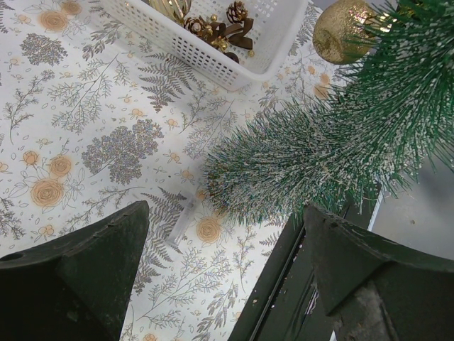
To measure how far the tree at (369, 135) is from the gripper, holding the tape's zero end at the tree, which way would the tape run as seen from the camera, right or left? left
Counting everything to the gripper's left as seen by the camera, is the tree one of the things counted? no
